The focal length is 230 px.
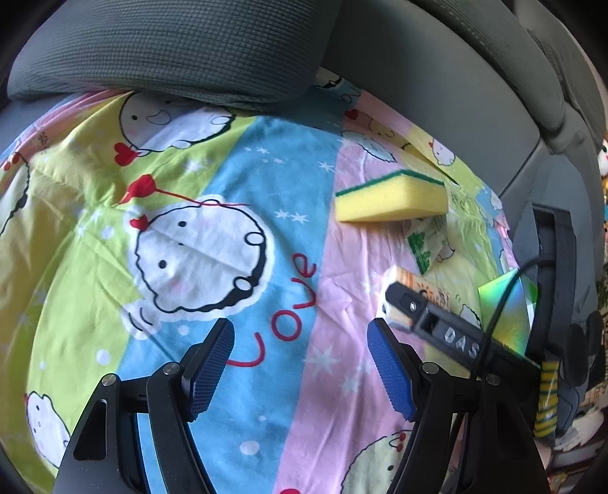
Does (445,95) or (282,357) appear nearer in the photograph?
(282,357)

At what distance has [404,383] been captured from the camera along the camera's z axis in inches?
2.74

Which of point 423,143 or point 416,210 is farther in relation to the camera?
point 423,143

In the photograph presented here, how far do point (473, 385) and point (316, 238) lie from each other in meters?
0.161

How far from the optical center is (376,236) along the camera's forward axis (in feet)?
0.751

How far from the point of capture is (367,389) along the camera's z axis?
0.502 ft

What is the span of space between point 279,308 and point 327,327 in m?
0.038

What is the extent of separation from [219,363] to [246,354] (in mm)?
51

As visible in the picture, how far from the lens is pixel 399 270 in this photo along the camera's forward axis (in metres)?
0.183

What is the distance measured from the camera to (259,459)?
0.106 meters

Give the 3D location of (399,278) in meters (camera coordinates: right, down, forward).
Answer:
(0.079, 0.015, 0.178)

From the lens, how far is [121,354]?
0.106 m

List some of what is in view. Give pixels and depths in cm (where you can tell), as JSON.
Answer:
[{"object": "sponge", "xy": [392, 197], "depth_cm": 15.0}, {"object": "grey cushion", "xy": [170, 49]}, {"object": "sofa backrest", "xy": [437, 75]}, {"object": "pack", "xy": [414, 283]}, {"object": "cable", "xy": [509, 288]}]

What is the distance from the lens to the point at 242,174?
206mm

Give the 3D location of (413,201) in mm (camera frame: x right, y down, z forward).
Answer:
(76, -40, 144)

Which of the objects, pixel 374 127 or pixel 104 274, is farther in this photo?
pixel 374 127

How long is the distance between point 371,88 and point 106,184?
1.480 feet

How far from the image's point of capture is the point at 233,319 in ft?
0.476
